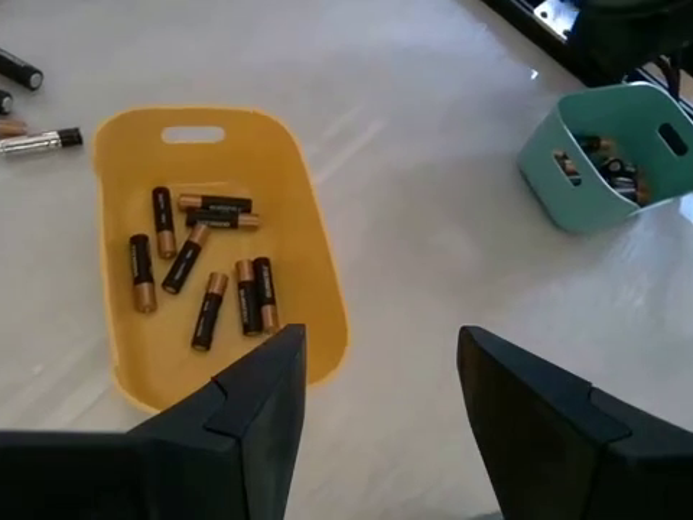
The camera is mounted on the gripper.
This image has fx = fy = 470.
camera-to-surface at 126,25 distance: 32.7 centimeters.
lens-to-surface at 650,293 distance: 38.4 centimeters.
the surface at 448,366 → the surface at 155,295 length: 17.8 centimeters.
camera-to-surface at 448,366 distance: 29.2 centimeters.
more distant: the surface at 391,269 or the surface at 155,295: The surface at 391,269.
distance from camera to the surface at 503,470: 8.3 centimeters.
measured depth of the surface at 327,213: 31.4 centimeters.
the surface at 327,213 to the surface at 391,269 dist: 5.7 centimeters.
